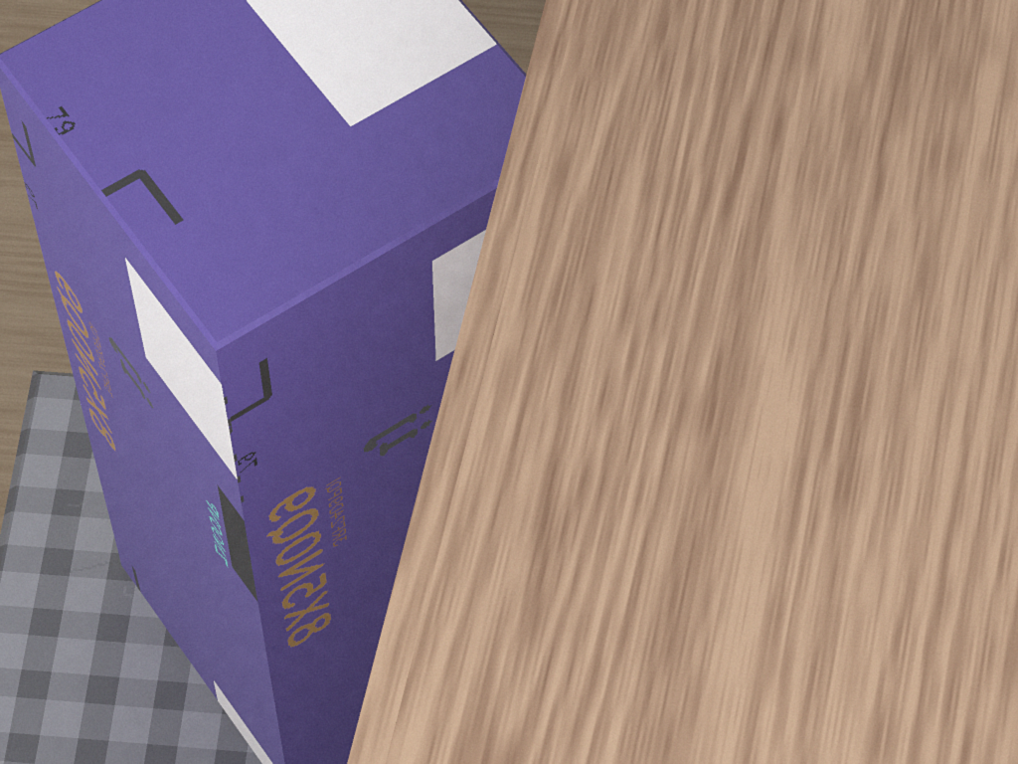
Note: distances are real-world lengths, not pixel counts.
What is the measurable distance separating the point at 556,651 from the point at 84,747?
1.060 ft

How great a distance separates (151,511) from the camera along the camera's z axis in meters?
0.569

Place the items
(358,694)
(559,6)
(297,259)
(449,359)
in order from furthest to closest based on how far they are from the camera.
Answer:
1. (358,694)
2. (449,359)
3. (297,259)
4. (559,6)

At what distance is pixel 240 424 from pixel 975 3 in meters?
0.162

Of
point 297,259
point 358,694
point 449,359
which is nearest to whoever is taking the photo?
point 297,259

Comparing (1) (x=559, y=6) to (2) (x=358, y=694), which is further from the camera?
(2) (x=358, y=694)

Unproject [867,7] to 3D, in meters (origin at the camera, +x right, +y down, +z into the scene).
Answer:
(0.045, -0.047, 0.356)

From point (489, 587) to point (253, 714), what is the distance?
11.19 inches

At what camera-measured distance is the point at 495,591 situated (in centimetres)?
31.5

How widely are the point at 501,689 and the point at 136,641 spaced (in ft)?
1.085

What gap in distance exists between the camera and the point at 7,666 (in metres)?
0.625

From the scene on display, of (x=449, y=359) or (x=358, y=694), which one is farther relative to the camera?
(x=358, y=694)

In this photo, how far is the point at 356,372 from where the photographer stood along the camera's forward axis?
0.480 metres

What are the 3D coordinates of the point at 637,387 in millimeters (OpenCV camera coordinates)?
(15, 1, 328)

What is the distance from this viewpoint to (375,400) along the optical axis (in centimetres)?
49.2

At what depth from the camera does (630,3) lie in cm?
35.7

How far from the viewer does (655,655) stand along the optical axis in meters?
0.311

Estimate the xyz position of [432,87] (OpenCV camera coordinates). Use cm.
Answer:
(-1.3, -4.9, 47.2)

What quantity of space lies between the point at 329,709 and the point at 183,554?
47mm

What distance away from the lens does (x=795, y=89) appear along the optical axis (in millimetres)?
350

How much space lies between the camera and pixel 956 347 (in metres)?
0.331

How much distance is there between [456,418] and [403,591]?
0.075ft
